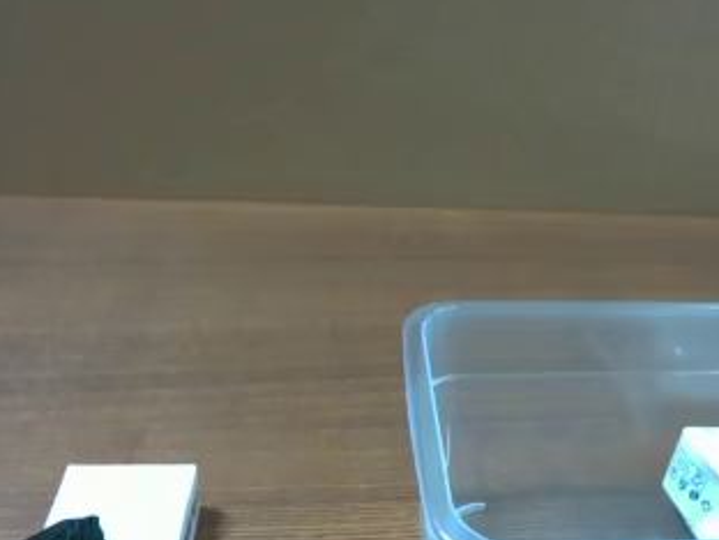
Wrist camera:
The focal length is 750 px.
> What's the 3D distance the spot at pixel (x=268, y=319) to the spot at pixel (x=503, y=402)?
0.20 m
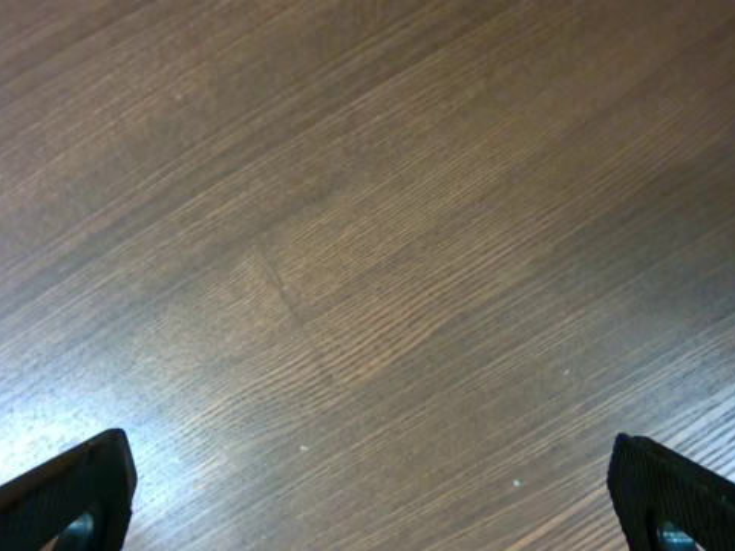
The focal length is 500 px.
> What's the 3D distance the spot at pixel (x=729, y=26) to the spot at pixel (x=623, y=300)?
0.18 m
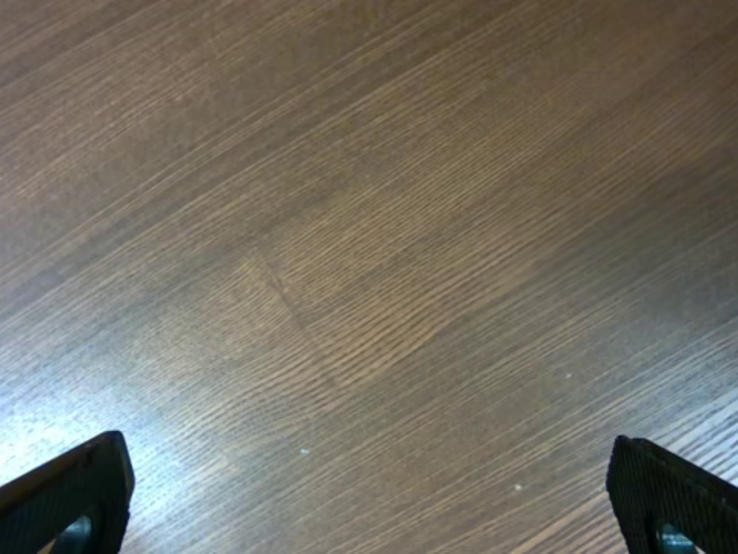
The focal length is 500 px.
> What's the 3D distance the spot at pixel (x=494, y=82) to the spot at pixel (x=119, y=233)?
0.24 m
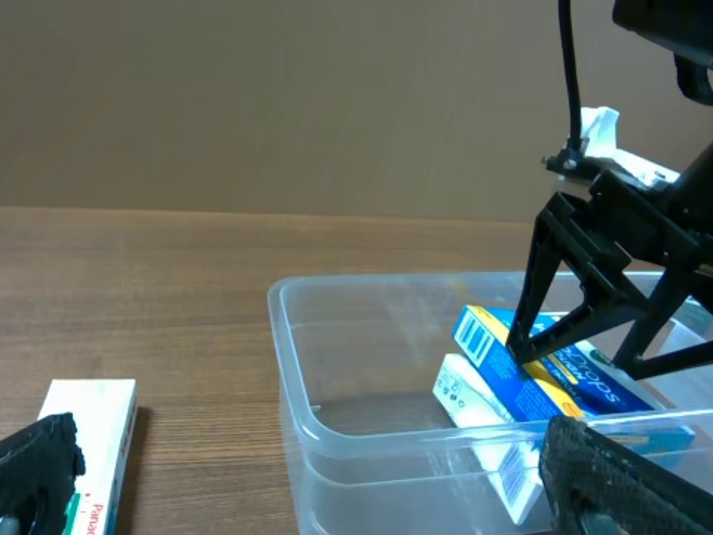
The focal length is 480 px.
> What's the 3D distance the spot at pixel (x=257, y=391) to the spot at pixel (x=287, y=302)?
0.10 m
